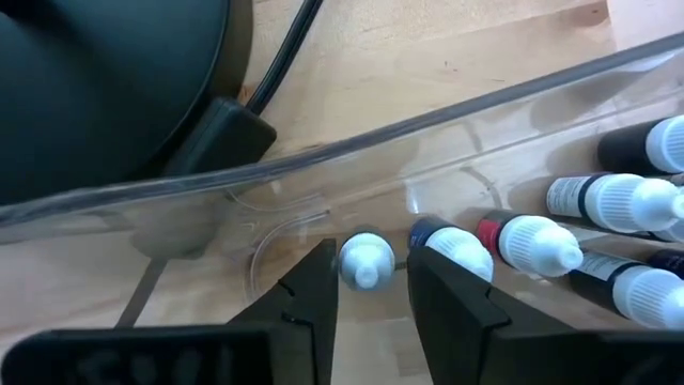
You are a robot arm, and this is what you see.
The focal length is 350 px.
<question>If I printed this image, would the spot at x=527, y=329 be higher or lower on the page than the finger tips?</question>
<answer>lower</answer>
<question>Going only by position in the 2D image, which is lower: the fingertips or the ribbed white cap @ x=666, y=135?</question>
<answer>the fingertips</answer>
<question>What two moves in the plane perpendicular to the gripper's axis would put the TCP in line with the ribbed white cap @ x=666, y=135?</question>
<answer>right: 8.9 cm; up: 3.7 cm</answer>
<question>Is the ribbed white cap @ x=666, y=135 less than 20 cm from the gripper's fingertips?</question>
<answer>yes</answer>
